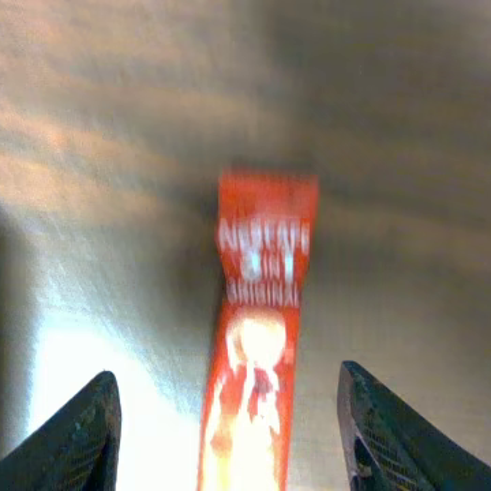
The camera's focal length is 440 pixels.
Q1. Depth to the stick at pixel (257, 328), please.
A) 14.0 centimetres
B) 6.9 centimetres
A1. A) 14.0 centimetres

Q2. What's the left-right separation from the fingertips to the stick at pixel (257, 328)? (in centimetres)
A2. right: 1.2 centimetres

